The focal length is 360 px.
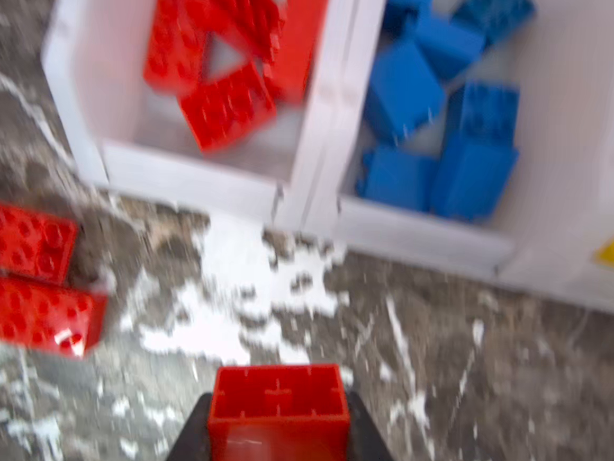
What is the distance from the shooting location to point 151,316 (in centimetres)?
21.3

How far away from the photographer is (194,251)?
216mm

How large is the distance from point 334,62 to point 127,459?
235 mm

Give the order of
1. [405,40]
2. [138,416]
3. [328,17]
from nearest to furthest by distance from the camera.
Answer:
[328,17] < [405,40] < [138,416]

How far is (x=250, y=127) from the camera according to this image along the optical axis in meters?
0.196

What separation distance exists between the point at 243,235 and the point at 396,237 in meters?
0.090

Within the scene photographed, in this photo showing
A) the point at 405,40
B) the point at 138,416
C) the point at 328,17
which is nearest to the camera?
the point at 328,17

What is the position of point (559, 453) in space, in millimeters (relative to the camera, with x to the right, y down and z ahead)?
(152, 126, 241)

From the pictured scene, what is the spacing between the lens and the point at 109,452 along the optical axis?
0.211 meters

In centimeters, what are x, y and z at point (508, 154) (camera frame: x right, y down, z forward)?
(10.1, -3.7, 18.9)

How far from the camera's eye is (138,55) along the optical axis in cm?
19.1

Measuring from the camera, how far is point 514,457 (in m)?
0.238

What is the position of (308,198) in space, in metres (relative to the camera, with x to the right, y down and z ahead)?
(0.000, -0.015, 0.171)

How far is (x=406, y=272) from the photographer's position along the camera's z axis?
9.05 inches

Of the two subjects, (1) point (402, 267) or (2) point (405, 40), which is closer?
(2) point (405, 40)

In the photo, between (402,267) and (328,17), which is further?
(402,267)

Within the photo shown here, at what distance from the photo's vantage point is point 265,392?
0.084 meters

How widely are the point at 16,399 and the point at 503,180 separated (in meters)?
0.302

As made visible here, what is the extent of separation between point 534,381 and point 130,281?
25.5 centimetres

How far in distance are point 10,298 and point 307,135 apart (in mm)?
183

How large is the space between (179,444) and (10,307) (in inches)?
6.83

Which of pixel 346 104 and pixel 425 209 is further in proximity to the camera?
pixel 425 209

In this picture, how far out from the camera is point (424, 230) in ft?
0.607
